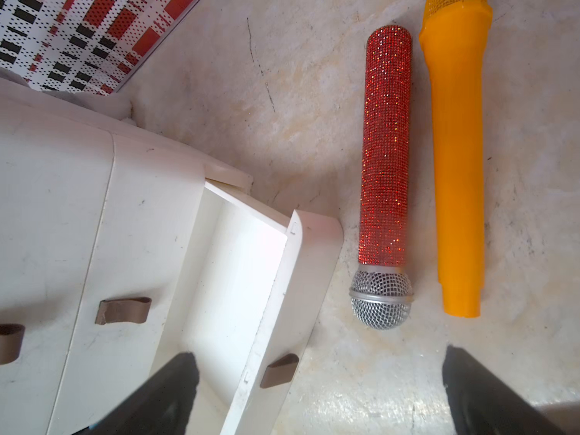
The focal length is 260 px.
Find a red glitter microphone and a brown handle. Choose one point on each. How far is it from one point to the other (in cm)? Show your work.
Red glitter microphone: at (382, 286), depth ≈ 19.4 cm
Brown handle: at (129, 309), depth ≈ 21.4 cm
Offset in the image plane ≈ 20.6 cm
Depth offset = 21.4 - 19.4 = 2.0 cm
Total distance = sqrt(offset in the image plane^2 + depth offset^2) = sqrt(20.6^2 + 2.0^2) = 20.7 cm
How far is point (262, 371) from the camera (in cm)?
21.1
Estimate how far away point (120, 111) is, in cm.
47.6
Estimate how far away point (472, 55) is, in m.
0.185
